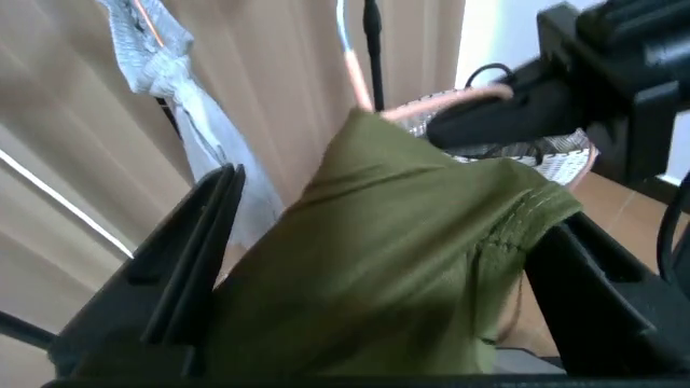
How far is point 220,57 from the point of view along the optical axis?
671mm

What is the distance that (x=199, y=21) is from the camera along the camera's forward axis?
23.96 inches

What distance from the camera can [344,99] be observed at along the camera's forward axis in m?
0.992
